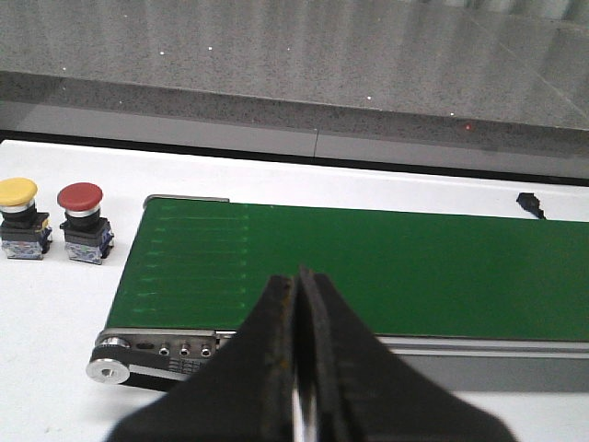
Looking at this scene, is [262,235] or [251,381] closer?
[251,381]

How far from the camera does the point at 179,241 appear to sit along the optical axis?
0.390 metres

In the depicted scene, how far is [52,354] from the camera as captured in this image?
367mm

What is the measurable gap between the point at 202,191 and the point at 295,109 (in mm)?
159

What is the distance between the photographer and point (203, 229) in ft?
1.334

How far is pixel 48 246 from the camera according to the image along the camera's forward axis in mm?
453

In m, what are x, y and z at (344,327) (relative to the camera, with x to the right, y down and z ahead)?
(0.010, 0.025, 0.089)

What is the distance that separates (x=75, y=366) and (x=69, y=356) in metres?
0.011

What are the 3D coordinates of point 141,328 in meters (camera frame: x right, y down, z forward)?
(-0.107, 0.089, 0.316)

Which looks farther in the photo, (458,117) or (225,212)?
(458,117)

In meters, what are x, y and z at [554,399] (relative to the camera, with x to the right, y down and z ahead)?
(0.219, 0.168, 0.384)

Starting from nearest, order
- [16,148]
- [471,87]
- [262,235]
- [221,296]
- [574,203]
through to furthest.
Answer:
[221,296], [262,235], [16,148], [574,203], [471,87]

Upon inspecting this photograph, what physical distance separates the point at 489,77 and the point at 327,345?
74.1 centimetres

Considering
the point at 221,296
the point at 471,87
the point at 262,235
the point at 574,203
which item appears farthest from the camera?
the point at 471,87

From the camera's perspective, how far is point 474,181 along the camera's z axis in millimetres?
649

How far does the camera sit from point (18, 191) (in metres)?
0.407

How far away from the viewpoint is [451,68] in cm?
73.7

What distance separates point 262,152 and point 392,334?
359mm

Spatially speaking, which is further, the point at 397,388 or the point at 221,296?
the point at 221,296

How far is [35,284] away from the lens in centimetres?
42.0

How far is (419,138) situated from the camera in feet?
2.020

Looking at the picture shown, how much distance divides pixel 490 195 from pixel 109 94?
0.521 meters

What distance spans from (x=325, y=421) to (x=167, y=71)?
1.966ft
